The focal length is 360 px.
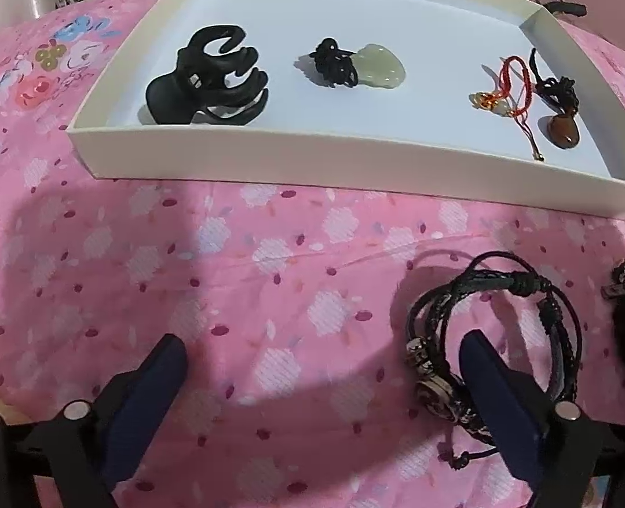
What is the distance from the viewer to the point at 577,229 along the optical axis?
15.2cm

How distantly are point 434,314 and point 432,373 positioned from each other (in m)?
0.02

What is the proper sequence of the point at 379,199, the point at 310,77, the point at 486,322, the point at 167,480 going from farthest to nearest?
the point at 310,77
the point at 379,199
the point at 486,322
the point at 167,480

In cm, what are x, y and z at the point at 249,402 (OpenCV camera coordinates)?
(-2.1, 4.9, 11.0)

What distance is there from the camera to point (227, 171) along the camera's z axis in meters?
0.14

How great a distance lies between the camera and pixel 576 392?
11.1 centimetres

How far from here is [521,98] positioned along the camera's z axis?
0.20 meters

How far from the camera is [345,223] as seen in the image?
14.4 cm

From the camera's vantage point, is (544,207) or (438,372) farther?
(544,207)

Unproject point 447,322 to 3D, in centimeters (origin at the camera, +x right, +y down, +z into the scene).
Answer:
(5.1, 2.6, 12.7)

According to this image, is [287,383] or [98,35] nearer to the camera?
[287,383]

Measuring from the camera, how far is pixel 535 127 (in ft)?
0.61

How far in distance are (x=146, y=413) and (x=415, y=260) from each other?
0.11 meters

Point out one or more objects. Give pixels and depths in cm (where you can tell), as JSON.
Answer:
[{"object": "pink bedspread", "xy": [146, 276], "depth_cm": 12.8}, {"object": "black cord bracelet", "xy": [494, 334]}, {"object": "white tray", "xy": [367, 155], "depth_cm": 13.1}]

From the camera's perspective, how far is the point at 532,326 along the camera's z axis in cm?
12.6

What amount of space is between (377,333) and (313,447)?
0.05m

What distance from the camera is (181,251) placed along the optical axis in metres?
0.13

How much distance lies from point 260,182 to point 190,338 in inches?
2.79
